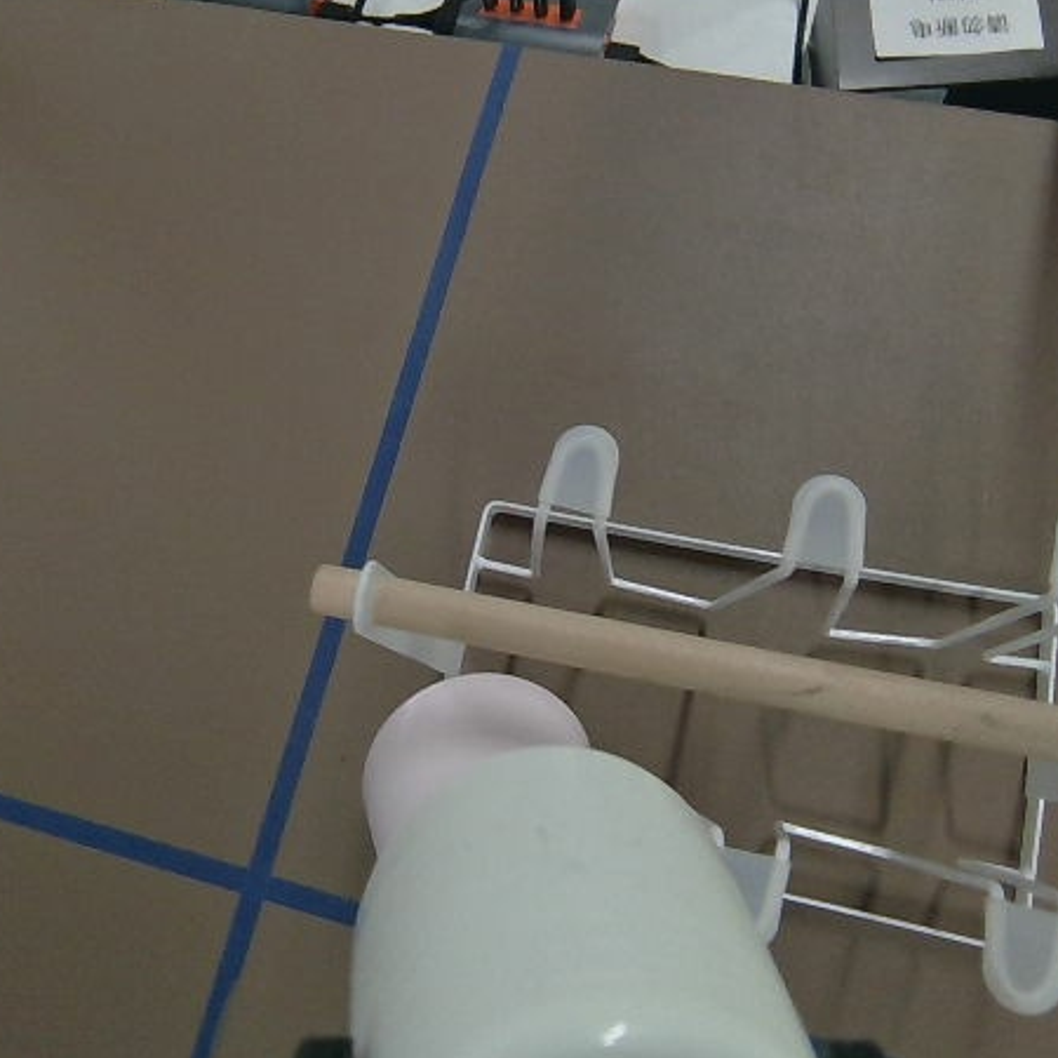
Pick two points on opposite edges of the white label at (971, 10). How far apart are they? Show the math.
Actual span ≈ 8.0 cm
Opposite edges: (871, 18), (1038, 6)
Span in pixels = sqrt((1038 - 871)^2 + (18 - 6)^2) = 167 px
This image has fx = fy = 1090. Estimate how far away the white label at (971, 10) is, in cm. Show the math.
Distance = focal length * actual span / span in pixels = 1090 * 8.0 / 167 = 52.2 cm
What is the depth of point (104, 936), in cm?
44.3
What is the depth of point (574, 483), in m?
0.306
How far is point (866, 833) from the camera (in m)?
0.417
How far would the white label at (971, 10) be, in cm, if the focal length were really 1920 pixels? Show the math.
Distance = focal length * actual span / span in pixels = 1920 * 8.0 / 167 = 92.0 cm
